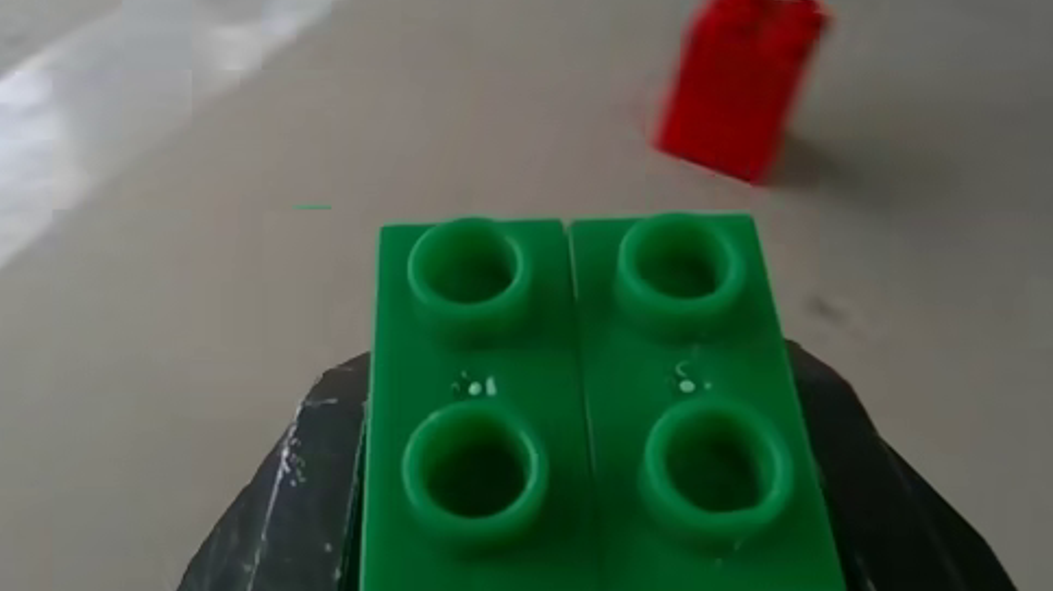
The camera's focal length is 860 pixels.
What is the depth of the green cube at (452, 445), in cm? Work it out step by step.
True size ≈ 1.7 cm
Opposite edges: (367, 445), (585, 445)
Apparent size = 585 - 367 = 218 px
Distance = focal length * true size / apparent size = 860 * 1.7 / 218 = 6.7 cm
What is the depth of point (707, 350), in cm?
7.1
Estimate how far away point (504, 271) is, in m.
0.076
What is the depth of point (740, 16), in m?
0.207
